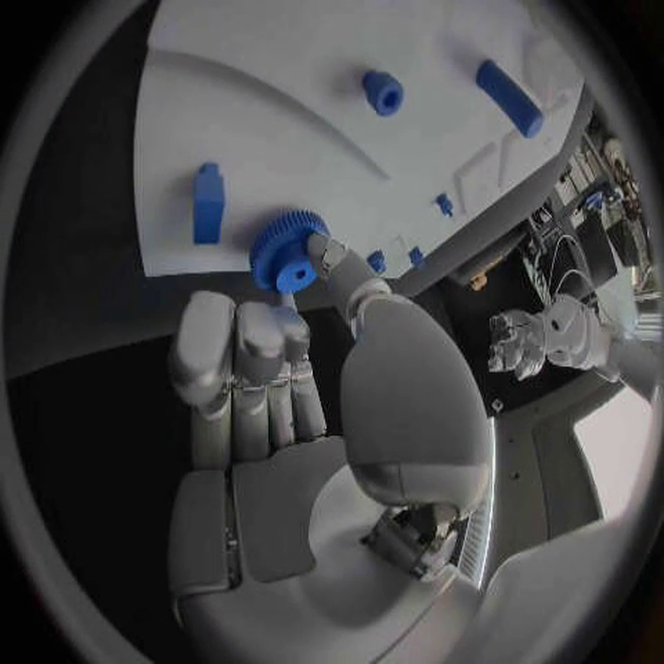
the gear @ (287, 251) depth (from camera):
4.7 in
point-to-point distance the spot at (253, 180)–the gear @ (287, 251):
1.7 in
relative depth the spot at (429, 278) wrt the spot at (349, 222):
15.6 in
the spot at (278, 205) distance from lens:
4.2 in
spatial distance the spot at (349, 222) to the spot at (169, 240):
5.4 in
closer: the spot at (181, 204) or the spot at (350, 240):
the spot at (181, 204)
